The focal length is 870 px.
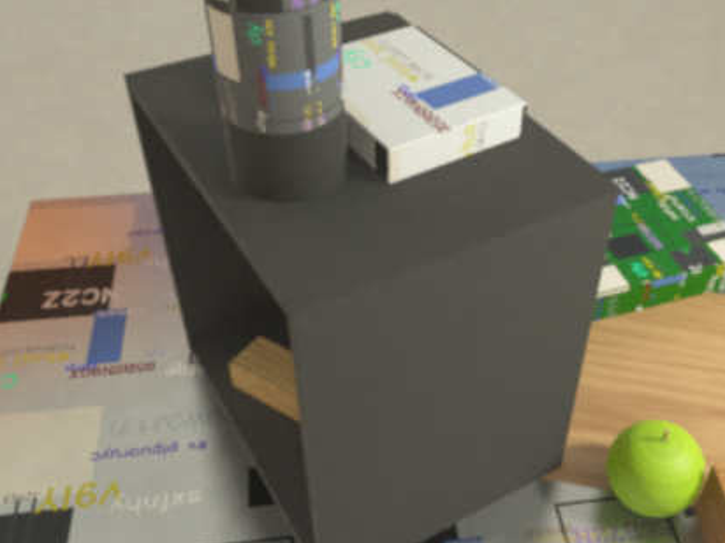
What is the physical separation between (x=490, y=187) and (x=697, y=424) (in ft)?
0.97

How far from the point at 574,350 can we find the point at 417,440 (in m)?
0.11

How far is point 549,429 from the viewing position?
552 mm

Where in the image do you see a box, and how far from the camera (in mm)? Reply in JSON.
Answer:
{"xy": [421, 104], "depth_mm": 464}

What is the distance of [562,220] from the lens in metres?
0.43

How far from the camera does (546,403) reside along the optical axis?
529mm

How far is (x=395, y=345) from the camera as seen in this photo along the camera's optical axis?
421 mm

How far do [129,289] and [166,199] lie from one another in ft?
0.59

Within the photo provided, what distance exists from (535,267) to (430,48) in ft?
0.51

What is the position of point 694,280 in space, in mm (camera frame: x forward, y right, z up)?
(703, 277, -7)

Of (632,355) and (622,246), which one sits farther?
(622,246)

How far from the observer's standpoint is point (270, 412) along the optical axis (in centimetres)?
62.9

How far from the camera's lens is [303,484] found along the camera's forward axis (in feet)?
1.91

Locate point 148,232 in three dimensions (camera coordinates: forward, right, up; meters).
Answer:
(0.802, -0.192, 0.035)

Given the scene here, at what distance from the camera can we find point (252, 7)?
1.210ft

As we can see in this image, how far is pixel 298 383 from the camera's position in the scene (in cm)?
40.9
